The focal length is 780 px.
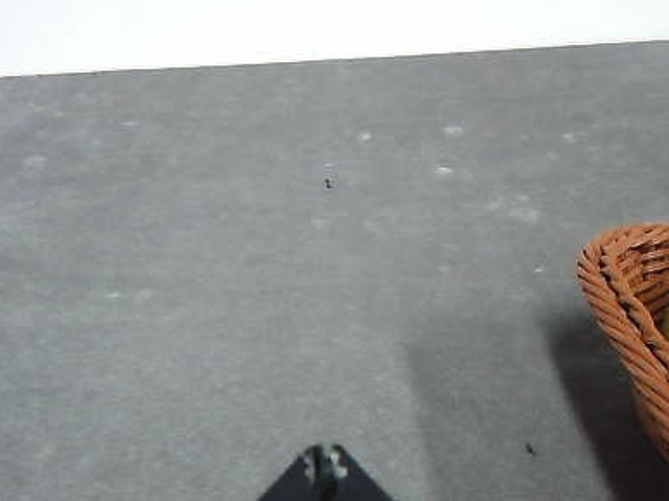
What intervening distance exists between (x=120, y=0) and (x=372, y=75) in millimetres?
233

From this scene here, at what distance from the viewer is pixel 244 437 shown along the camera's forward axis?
30.6 centimetres

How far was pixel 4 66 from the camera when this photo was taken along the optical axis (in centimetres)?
73.5

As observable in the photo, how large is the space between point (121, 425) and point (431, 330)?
0.145 metres

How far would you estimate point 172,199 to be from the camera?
0.502m

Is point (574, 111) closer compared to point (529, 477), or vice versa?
point (529, 477)

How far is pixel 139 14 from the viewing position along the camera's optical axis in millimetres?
723

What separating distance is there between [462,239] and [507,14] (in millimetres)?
376

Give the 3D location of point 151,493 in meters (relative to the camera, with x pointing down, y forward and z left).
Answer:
(0.089, 0.282, 0.067)

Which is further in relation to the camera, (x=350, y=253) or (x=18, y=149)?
(x=18, y=149)

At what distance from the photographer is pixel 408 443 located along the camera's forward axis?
300mm

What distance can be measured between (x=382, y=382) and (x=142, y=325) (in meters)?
0.124

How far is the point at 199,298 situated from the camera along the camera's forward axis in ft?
1.308

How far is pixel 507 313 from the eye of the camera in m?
0.375

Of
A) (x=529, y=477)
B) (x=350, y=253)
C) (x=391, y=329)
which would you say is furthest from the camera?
(x=350, y=253)

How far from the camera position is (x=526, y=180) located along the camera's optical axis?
0.505 meters

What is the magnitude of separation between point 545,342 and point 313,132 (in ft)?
0.964

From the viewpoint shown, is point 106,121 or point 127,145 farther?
point 106,121

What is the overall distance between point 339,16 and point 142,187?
30.4 centimetres

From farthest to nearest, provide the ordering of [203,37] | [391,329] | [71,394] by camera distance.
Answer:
[203,37] > [391,329] > [71,394]

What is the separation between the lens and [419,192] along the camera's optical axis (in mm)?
496

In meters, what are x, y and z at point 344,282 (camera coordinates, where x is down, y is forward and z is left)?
(0.017, 0.405, -0.005)

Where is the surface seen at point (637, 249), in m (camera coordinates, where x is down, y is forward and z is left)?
(0.000, 0.302, -0.115)
